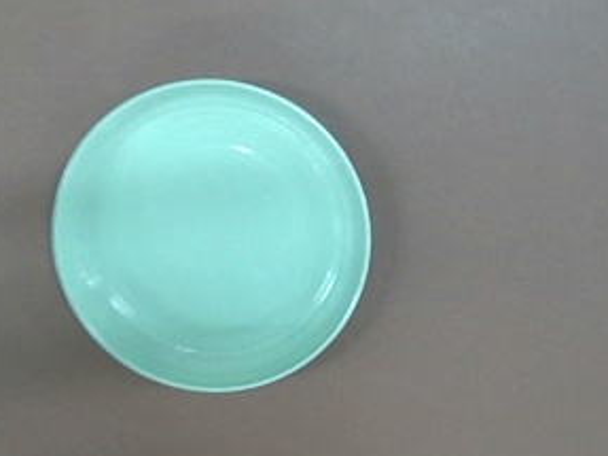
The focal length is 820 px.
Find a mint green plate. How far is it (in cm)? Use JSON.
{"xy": [210, 215], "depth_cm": 53.0}
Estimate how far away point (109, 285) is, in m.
0.539
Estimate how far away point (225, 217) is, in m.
0.530
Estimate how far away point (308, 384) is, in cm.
55.7
